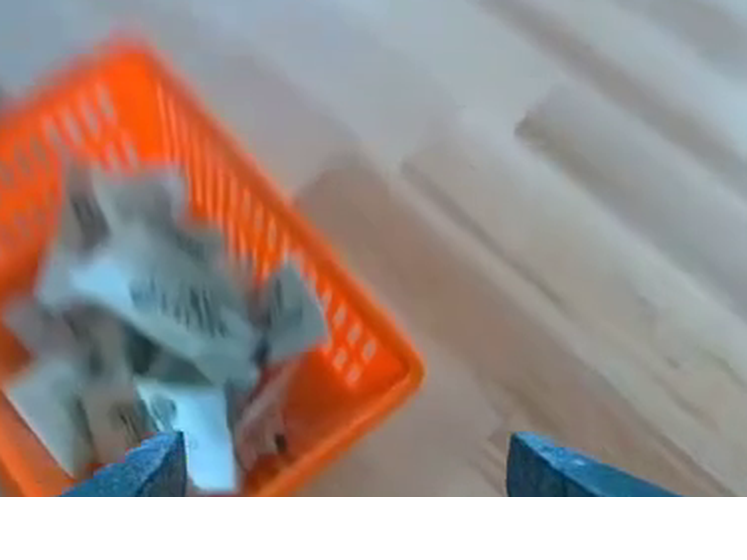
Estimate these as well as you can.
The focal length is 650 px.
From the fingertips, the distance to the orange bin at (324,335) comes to 10.2 centimeters.
